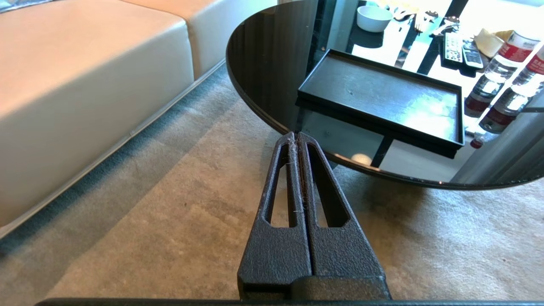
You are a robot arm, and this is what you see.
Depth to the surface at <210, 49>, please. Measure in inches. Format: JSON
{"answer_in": 47.3}
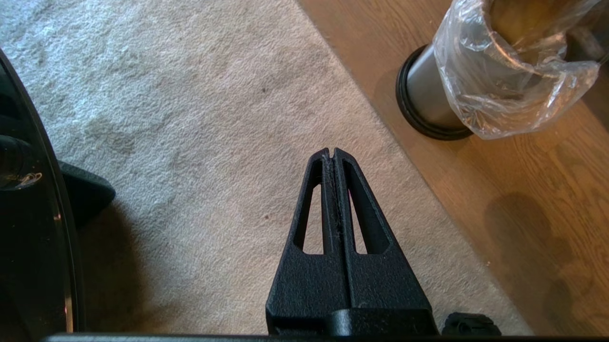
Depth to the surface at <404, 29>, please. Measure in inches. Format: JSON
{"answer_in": 29.2}
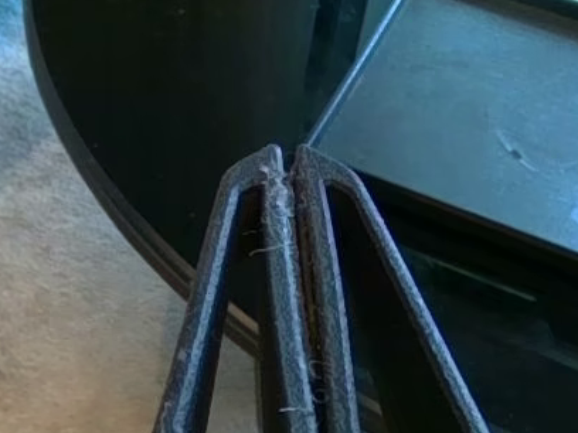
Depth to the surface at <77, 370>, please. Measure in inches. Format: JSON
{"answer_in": 37.1}
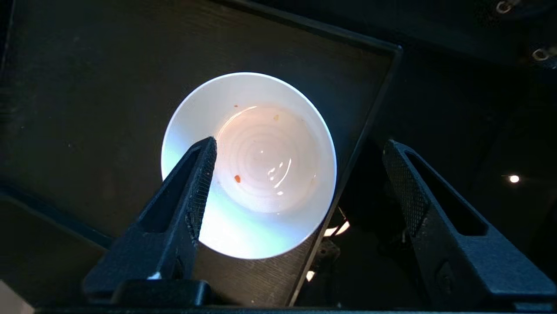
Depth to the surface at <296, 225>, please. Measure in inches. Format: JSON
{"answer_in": 8.4}
